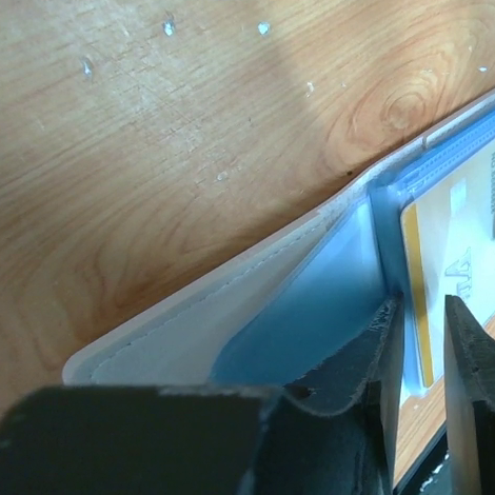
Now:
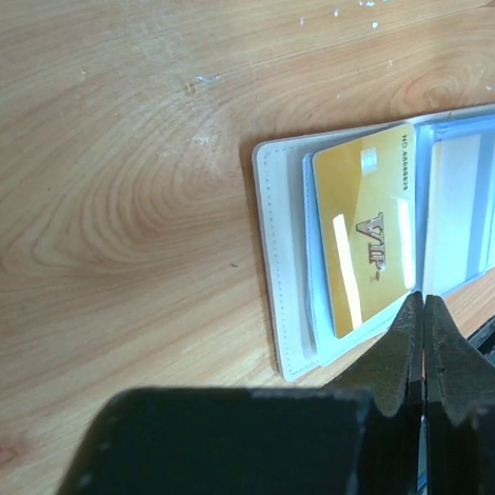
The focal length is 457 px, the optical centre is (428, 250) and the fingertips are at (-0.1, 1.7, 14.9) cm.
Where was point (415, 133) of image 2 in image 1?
[371, 205]
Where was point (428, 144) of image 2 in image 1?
[394, 214]
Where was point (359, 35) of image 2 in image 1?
[240, 53]
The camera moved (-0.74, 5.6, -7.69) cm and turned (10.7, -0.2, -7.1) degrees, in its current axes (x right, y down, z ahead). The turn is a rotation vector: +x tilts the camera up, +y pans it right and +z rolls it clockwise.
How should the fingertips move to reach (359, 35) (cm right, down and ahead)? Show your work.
Same point in image 1: (240, 53)
Lens distortion: small
With the camera's turn undone = (240, 53) rotated by (-10.7, 0.2, 7.1) degrees = (273, 128)
Parallax in y = 128 - 35 = 93 px
Pixels from centre = 128 - 250 = -122 px
Depth = (focal length · move down - pixels from centre · move ahead) / parallax = (457 · 5.6 - (-122) · (-7.69)) / 93 = (2559.2 - 938.18) / 93 = 1621.02 / 93 = 17.4 cm
Right of the camera = (x - centre x) · depth / focal length = (359 - 428) · 17.4 / 457 = -2.6 cm
Down from the camera = (y - centre y) · depth / focal length = (35 - 250) · 17.4 / 457 = -8.2 cm
Offset = (right, down, depth) - fingertips = (-2.6, -8.2, 17.4) - (-0.1, 1.7, 14.9) = (-2.5, -9.9, 2.5) cm
Between the fingers? no
